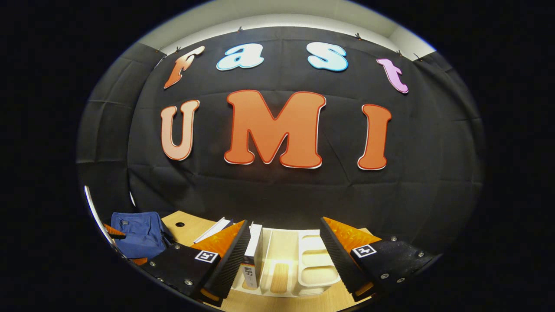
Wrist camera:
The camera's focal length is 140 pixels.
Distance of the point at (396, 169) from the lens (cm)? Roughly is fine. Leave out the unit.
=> 45
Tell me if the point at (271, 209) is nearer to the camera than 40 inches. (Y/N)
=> Y.
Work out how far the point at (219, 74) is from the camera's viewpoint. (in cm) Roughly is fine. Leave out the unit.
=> 47
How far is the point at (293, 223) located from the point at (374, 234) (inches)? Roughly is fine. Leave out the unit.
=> 20
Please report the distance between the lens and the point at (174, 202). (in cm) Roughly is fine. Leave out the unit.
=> 62
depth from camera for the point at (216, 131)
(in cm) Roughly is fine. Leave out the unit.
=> 49
